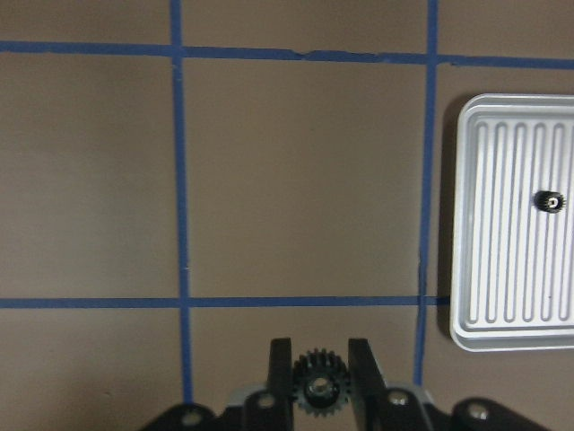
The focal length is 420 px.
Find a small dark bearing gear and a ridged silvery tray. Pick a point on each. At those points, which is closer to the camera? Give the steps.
Small dark bearing gear: at (321, 386), depth ≈ 14.3 cm
Ridged silvery tray: at (513, 292), depth ≈ 43.3 cm
Comparison: 14.3 < 43.3
Closer to the camera: small dark bearing gear
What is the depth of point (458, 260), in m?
0.424
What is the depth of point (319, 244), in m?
0.417
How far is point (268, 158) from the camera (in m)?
0.402
